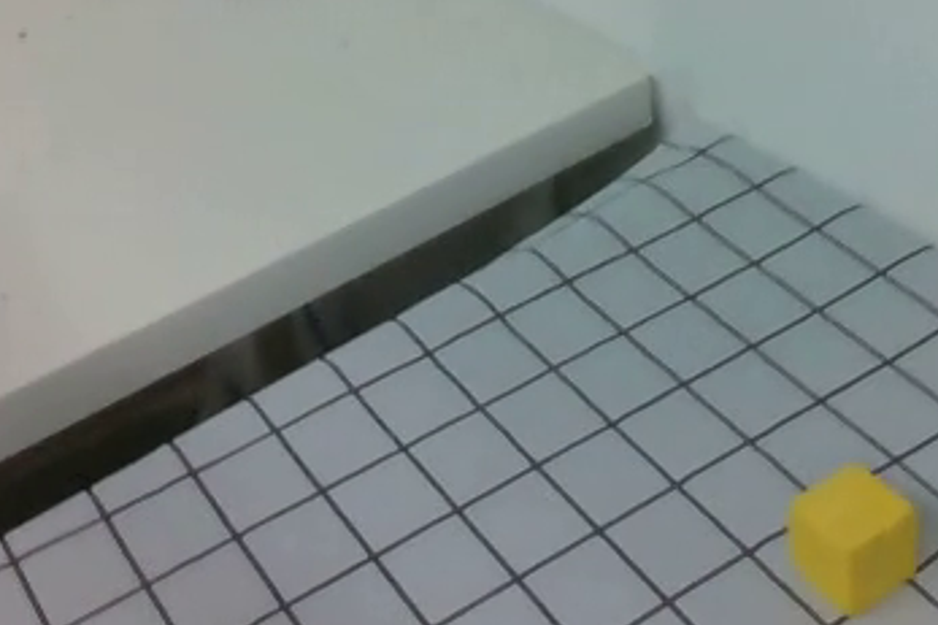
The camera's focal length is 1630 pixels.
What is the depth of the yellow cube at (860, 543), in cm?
60.7
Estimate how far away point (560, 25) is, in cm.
94.0
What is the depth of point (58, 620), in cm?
63.5
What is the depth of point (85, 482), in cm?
77.9
